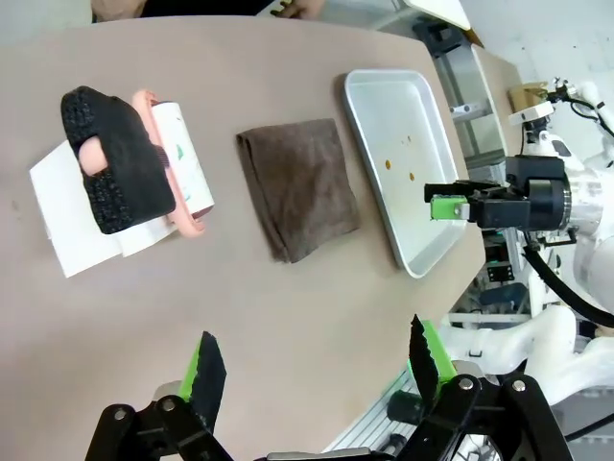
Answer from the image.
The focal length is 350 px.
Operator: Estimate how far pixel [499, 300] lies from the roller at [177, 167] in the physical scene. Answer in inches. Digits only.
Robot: 96.4
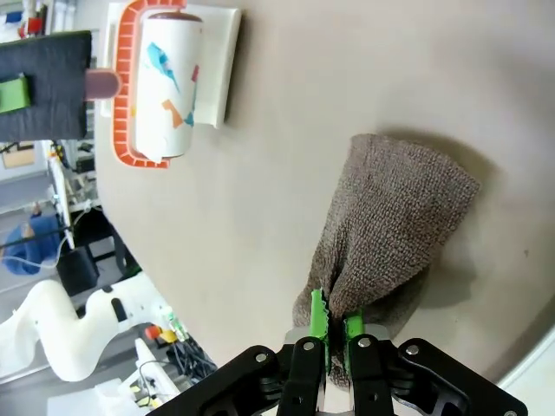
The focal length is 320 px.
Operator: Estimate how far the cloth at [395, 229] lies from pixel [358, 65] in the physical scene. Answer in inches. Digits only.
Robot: 4.3
